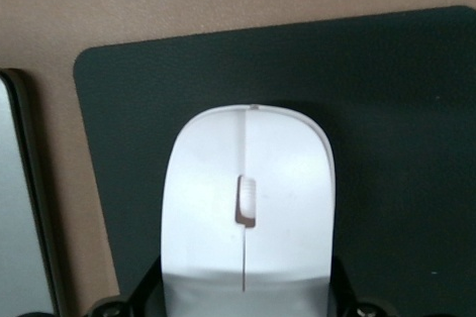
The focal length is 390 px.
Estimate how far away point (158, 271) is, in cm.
14.3
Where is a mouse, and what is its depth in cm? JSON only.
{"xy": [249, 237], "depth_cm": 12.2}
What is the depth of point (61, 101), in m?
0.166
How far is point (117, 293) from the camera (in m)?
0.185
